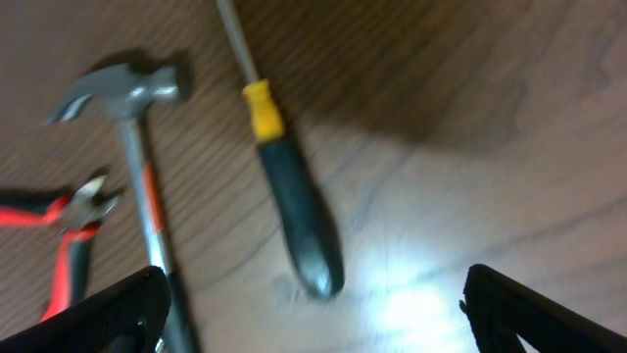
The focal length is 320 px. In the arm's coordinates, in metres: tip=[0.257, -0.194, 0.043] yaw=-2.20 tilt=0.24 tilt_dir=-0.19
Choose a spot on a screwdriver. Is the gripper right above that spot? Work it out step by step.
Screwdriver: pixel (312, 241)
Going straight down, the gripper lands at: (321, 236)
Gap right in the picture ≈ -0.004 m
Gap up in the picture ≈ -0.002 m
Picture right, in the arm's axes = (cos(yaw), sin(yaw)) = (cos(-2.20), sin(-2.20)) = (-0.589, -0.808)
Picture up, in the arm's axes = (-sin(yaw), cos(yaw)) = (0.808, -0.589)
Move = gap right · picture right + gap up · picture up = -0.004 · (-0.589, -0.808) + (-0.002) · (0.808, -0.589) = (0.001, 0.004) m
Target = tip + move = (0.257, -0.194) + (0.001, 0.004) = (0.258, -0.190) m
Length of the move = √(0.001² + 0.004²) = 0.004 m
Lined up (within 0.02 m)? 0.004 < 0.02, so yes
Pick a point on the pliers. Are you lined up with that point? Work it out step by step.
Pliers: pixel (62, 209)
Going straight down, the gripper lands at: (321, 236)
Gap right in the picture ≈ -0.130 m
Gap up in the picture ≈ 0.004 m
Picture right, in the arm's axes = (cos(yaw), sin(yaw)) = (cos(-2.20), sin(-2.20)) = (-0.589, -0.808)
Picture up, in the arm's axes = (-sin(yaw), cos(yaw)) = (0.808, -0.589)
Move = gap right · picture right + gap up · picture up = -0.130 · (-0.589, -0.808) + 0.004 · (0.808, -0.589) = (0.080, 0.103) m
Target = tip + move = (0.257, -0.194) + (0.080, 0.103) = (0.337, -0.091) m
Length of the move = √(0.080² + 0.103²) = 0.130 m
Lined up (within 0.02 m)? 0.130 ≥ 0.02, so no
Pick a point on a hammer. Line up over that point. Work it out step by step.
Hammer: pixel (129, 89)
Going straight down, the gripper lands at: (321, 236)
Gap right in the picture ≈ -0.081 m
Gap up in the picture ≈ 0.061 m
Picture right, in the arm's axes = (cos(yaw), sin(yaw)) = (cos(-2.20), sin(-2.20)) = (-0.589, -0.808)
Picture up, in the arm's axes = (-sin(yaw), cos(yaw)) = (0.808, -0.589)
Move = gap right · picture right + gap up · picture up = -0.081 · (-0.589, -0.808) + 0.061 · (0.808, -0.589) = (0.097, 0.030) m
Target = tip + move = (0.257, -0.194) + (0.097, 0.030) = (0.354, -0.164) m
Length of the move = √(0.097² + 0.030²) = 0.102 m
Lined up before moving (within 0.02 m)? 0.102 ≥ 0.02, so no
